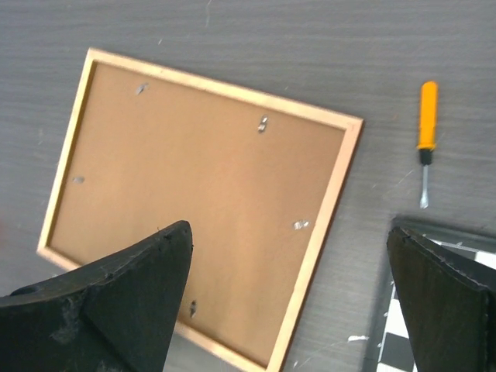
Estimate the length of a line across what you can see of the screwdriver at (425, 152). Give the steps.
Real size ≈ 13.7 cm
Edges: (423, 208), (429, 81)
Size in pixels = √((429 - 423)² + (208 - 81)²) = 127 px
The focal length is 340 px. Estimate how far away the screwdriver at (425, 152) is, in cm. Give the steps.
Distance = focal length · real size / size in pixels = 340 · 13.7 / 127 = 36.7 cm
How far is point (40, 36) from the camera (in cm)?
56.1
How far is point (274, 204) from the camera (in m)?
0.425
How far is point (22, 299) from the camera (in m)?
0.064
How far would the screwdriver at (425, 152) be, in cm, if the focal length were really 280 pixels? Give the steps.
Distance = focal length · real size / size in pixels = 280 · 13.7 / 127 = 30.2 cm
